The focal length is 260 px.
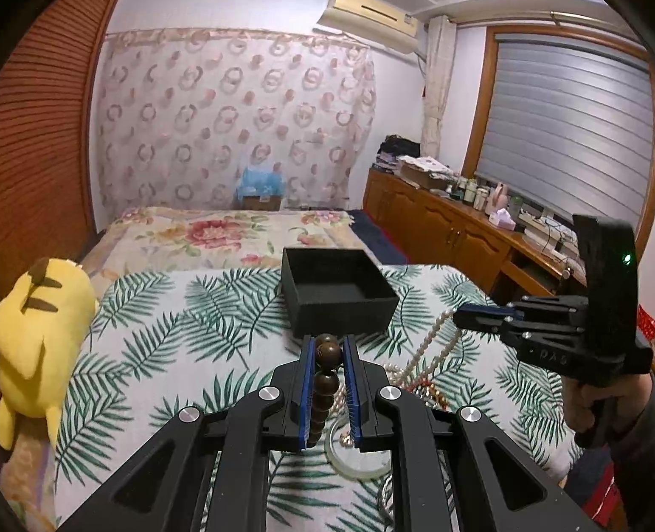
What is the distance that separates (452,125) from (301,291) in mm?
2202

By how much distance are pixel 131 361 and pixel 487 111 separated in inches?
93.46

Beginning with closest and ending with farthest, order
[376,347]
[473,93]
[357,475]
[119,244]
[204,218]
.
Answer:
[357,475] → [376,347] → [119,244] → [204,218] → [473,93]

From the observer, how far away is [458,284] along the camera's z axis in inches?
19.23

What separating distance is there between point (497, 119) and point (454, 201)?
836 millimetres

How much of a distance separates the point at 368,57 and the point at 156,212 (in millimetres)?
2040

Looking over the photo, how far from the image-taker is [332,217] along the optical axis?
152.3 centimetres

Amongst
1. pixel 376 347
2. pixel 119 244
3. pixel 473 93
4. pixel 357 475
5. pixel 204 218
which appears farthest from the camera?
pixel 473 93

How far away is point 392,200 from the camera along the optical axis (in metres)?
2.043

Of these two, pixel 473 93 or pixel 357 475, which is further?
pixel 473 93

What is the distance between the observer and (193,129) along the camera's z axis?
1.593 m

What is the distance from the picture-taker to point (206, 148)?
5.611 ft

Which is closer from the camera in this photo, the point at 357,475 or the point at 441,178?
the point at 357,475

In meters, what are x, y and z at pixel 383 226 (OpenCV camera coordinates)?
(0.479, -0.341, 2.192)

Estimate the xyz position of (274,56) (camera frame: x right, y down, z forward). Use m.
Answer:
(-0.407, -1.628, 1.506)

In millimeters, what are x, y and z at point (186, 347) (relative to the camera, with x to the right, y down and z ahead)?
(-161, 91, 256)

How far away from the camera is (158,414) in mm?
177

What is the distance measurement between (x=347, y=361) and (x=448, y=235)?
1.643 meters

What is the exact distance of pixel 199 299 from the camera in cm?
32.7

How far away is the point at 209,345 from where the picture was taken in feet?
0.871

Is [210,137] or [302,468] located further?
[210,137]

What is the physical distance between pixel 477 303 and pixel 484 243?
1054 mm

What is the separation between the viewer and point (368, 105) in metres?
1.947
